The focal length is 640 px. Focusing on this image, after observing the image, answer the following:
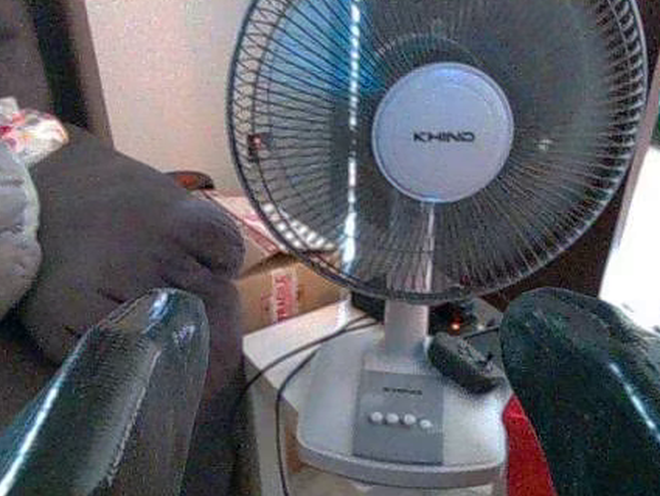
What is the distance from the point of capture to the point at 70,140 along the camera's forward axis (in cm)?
102.1

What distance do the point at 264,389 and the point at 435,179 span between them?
49.4 cm

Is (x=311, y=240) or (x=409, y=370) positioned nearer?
(x=311, y=240)

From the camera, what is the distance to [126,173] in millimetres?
889

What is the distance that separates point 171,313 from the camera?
0.090 metres

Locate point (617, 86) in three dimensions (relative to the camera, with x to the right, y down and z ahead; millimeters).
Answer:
(233, -131, 516)

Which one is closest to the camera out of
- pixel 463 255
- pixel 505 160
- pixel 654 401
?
pixel 654 401

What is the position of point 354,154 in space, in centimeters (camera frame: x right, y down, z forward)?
(2.0, -7.9, 53.2)

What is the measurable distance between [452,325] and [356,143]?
16.68 inches

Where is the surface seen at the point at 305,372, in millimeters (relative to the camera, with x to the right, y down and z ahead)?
(-35, 169, 841)

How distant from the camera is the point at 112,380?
0.223 ft

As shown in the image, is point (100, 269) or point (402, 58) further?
point (100, 269)

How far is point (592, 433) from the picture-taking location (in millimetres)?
75

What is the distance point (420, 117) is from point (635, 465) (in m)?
0.419

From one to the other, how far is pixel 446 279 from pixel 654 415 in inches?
20.79

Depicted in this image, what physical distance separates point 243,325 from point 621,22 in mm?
598

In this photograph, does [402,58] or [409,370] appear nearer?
[402,58]

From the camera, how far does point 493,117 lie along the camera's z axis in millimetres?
466

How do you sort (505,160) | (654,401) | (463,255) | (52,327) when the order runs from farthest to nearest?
(52,327) → (463,255) → (505,160) → (654,401)

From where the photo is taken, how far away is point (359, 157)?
525 millimetres

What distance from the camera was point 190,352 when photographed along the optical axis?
91 mm

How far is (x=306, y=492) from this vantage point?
1073 millimetres

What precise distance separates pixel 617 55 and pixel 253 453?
2.471 ft
